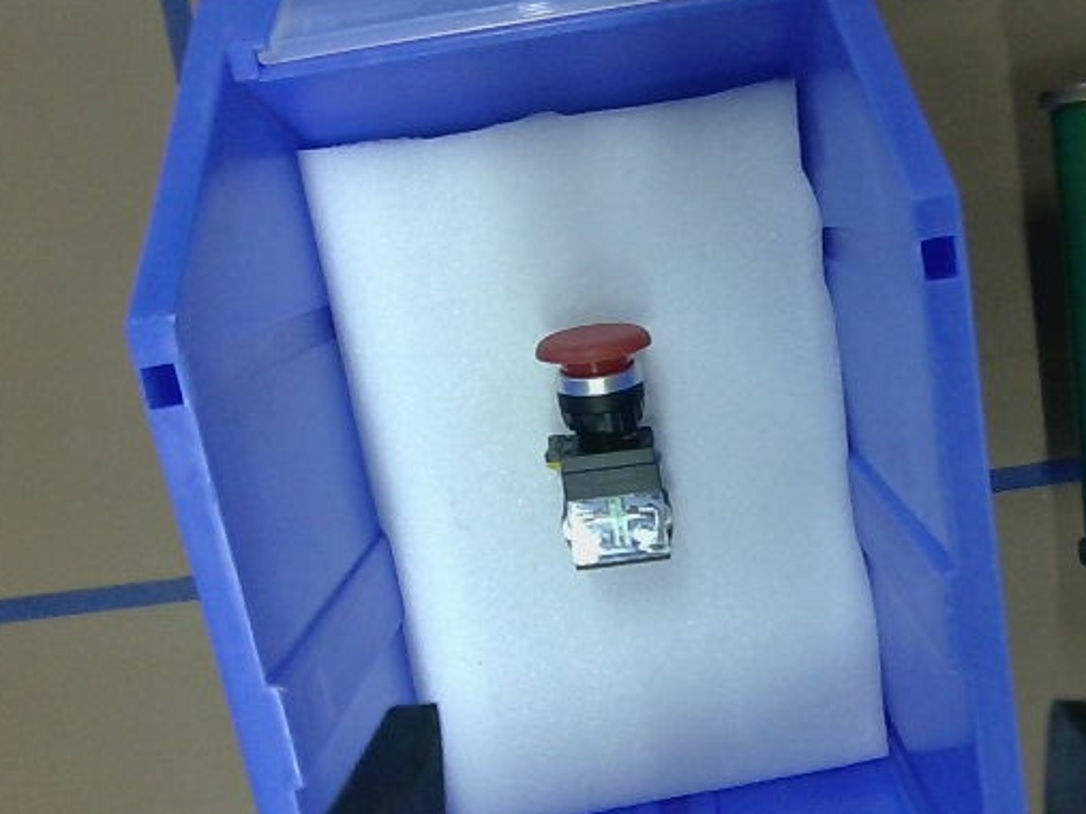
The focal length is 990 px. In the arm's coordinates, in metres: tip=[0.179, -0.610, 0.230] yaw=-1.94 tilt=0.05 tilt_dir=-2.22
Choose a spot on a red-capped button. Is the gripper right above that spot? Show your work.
Red-capped button: at (600, 350)
Spot straight below the gripper: (690, 458)
Gap right in the image ≈ -0.030 m
Gap up in the image ≈ 0.043 m
Image right, in the arm's axes = (cos(yaw), sin(yaw)) = (cos(-1.94), sin(-1.94)) = (-0.361, -0.933)
Image up, in the arm's axes = (-sin(yaw), cos(yaw)) = (0.933, -0.361)
Move = gap right × image right + gap up × image up = -0.030 × (-0.361, -0.933) + 0.043 × (0.933, -0.361) = (0.051, 0.012) m
New position = tip + move = (0.179, -0.610) + (0.051, 0.012) = (0.230, -0.598) m
Length of the move = √(0.051² + 0.012²) = 0.052 m
Lined up (within 0.02 m)? 0.052 ≥ 0.02, so no
